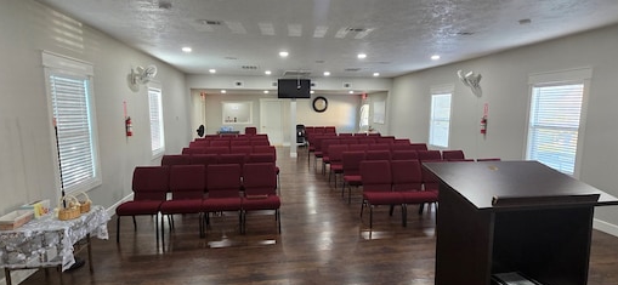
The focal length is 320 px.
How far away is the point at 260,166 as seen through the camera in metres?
4.33

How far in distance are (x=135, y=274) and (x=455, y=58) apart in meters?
6.81

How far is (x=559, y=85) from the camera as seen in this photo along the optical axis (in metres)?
4.82

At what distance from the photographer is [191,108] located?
10.3 m

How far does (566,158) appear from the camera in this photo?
4.71 meters

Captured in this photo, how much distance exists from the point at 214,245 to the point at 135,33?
313cm

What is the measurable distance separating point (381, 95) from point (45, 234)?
1084 cm

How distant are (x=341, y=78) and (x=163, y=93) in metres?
5.50

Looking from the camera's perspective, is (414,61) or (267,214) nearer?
(267,214)

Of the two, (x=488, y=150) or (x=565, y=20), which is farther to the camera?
(x=488, y=150)

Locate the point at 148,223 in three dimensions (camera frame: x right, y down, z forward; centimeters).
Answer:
(-219, 111, 435)

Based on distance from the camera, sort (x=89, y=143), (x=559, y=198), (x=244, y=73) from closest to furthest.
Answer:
(x=559, y=198) < (x=89, y=143) < (x=244, y=73)

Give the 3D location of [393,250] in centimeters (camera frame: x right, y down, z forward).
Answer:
(94, 120, 354)

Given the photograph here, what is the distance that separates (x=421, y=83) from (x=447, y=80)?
4.04 feet

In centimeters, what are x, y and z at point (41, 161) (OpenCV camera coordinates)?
(-267, 20, 318)

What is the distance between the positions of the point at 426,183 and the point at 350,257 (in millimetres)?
2000

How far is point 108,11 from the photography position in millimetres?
3488

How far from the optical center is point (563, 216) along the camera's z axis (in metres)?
1.50

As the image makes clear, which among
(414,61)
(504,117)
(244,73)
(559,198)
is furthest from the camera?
(244,73)

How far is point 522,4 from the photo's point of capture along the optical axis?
3.24 m

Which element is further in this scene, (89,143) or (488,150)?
(488,150)

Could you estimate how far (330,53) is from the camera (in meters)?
6.23

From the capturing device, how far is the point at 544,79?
5.00 m
